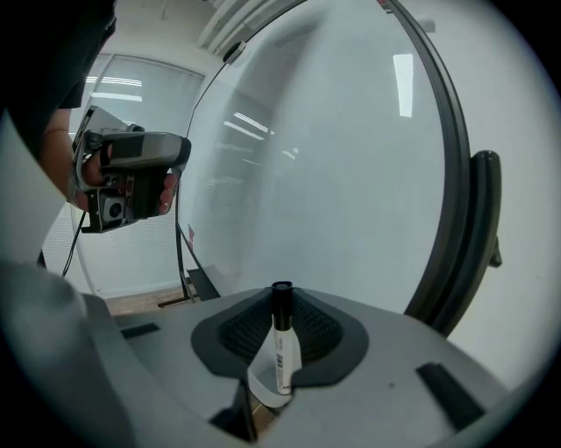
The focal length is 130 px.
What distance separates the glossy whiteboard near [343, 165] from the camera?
104 millimeters

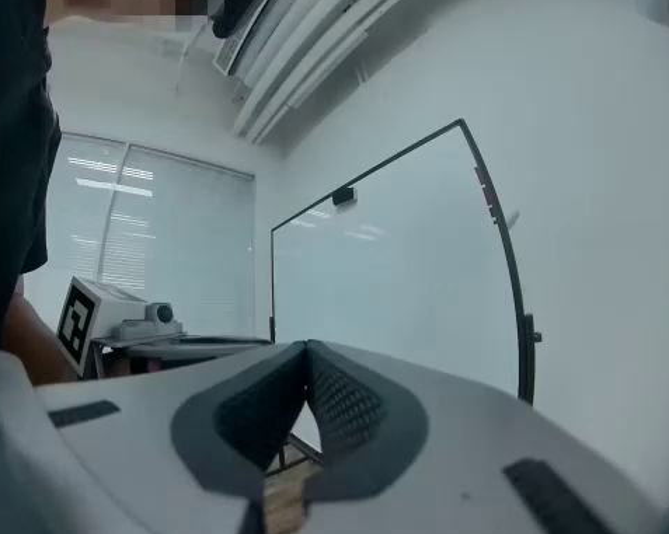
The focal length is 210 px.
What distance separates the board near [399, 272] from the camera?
717 millimeters

